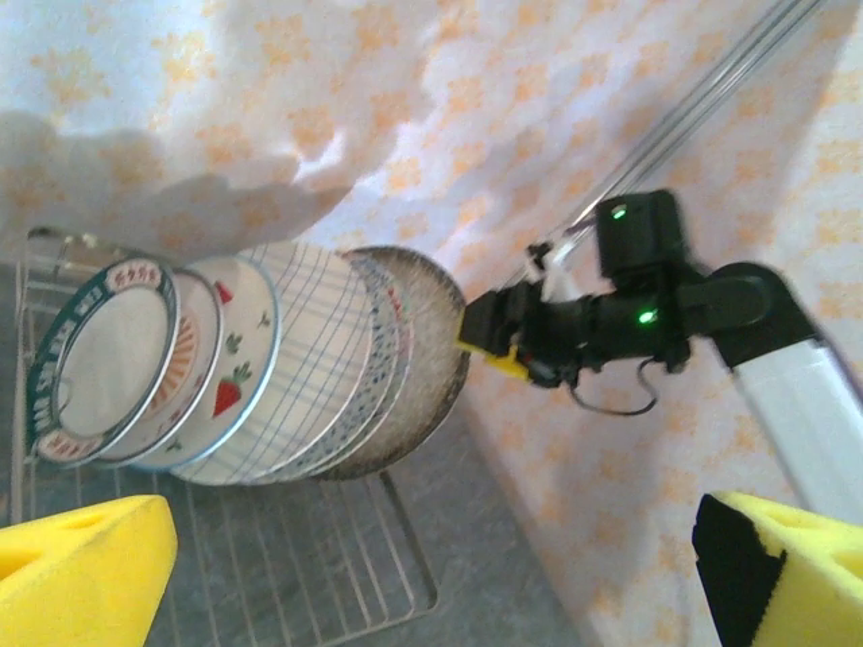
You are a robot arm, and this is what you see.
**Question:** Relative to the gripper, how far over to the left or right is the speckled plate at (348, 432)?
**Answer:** left: 72 millimetres

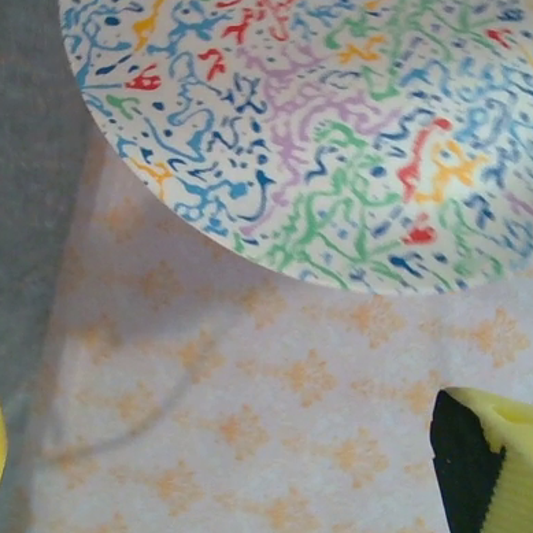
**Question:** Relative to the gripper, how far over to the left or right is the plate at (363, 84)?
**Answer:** right: 58 millimetres

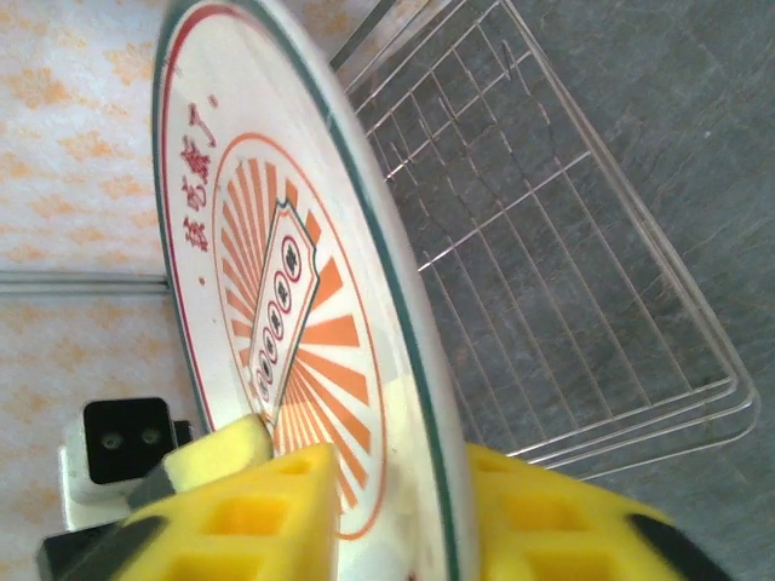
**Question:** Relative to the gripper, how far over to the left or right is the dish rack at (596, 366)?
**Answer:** right: 170 millimetres

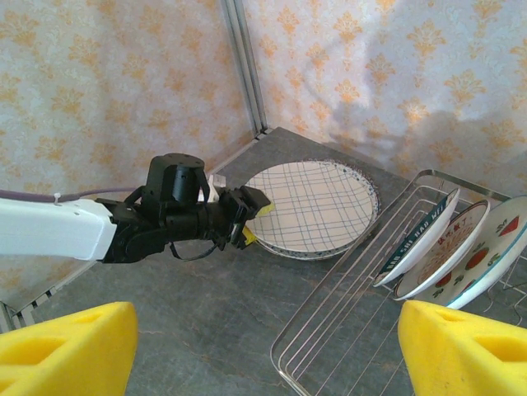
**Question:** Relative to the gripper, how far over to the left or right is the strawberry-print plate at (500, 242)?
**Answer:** right: 284 millimetres

